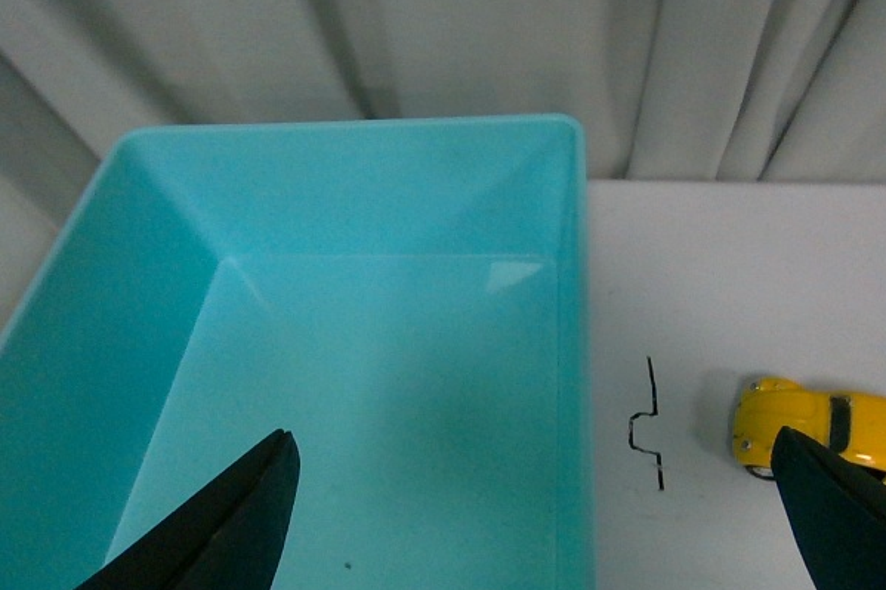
The lateral shift required before the jaws line up with the toy at (x=843, y=426) is 6.1 in to the right.
To be level with the toy at (x=843, y=426), the gripper must still advance 4.7 in.
